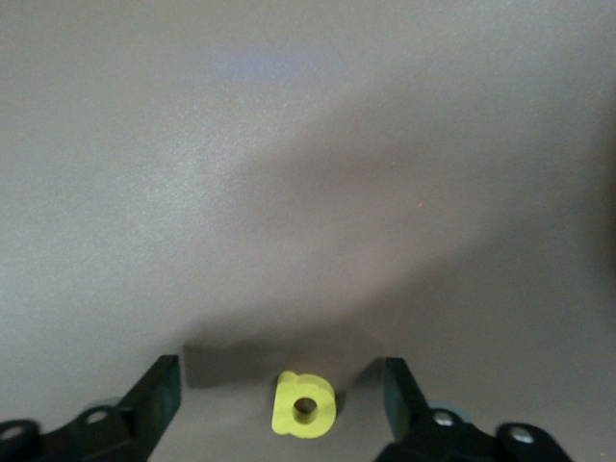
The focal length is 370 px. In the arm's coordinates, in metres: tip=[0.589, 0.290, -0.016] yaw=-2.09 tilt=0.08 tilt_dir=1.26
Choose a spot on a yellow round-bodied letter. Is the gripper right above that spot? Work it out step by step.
Yellow round-bodied letter: pixel (304, 405)
Spot straight below the gripper: (285, 368)
Gap right in the picture ≈ 0.009 m
Gap up in the picture ≈ -0.011 m
Picture right, in the arm's axes = (cos(yaw), sin(yaw)) = (cos(-2.09), sin(-2.09)) = (-0.496, -0.868)
Picture up, in the arm's axes = (-sin(yaw), cos(yaw)) = (0.868, -0.496)
Move = gap right × picture right + gap up × picture up = 0.009 × (-0.496, -0.868) + (-0.011) × (0.868, -0.496) = (-0.014, -0.002) m
Goal = tip + move = (0.589, 0.290) + (-0.014, -0.002) = (0.575, 0.288) m
Distance to move = √((-0.014)² + (-0.002)²) = 0.014 m
Lined up (within 0.02 m)? 0.014 < 0.02, so yes
